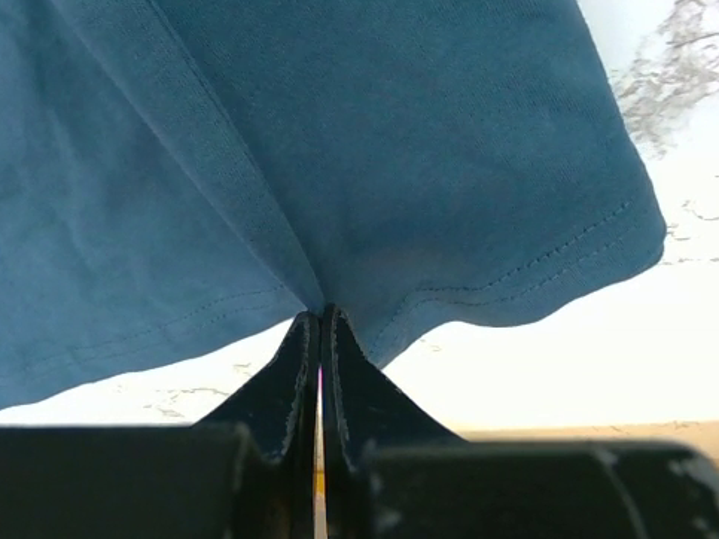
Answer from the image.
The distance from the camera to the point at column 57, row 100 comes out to 168 mm.
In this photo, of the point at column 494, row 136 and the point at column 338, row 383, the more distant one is the point at column 494, row 136.
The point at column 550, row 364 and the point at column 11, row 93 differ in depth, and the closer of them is the point at column 11, row 93.
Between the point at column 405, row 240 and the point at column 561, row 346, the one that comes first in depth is the point at column 405, row 240.
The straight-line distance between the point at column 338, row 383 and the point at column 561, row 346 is 132 mm.
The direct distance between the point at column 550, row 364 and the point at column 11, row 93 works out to 198 mm.
